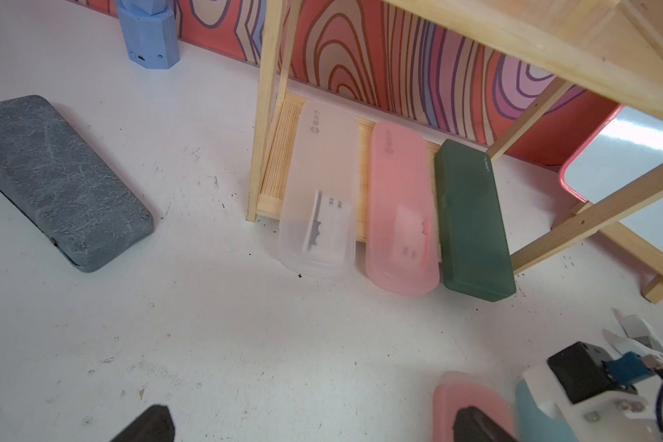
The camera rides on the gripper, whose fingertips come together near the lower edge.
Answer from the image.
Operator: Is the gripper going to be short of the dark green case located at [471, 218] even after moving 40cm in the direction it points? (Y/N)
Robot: N
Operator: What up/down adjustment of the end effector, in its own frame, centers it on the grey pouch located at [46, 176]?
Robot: up: 4cm
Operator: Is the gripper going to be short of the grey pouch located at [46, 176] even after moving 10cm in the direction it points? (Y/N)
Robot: Y
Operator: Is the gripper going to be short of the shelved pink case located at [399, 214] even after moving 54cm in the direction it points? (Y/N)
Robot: N
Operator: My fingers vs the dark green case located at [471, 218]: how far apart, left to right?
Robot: right: 18cm
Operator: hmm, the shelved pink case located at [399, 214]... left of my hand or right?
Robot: right
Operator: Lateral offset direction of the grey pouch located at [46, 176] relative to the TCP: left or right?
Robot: left
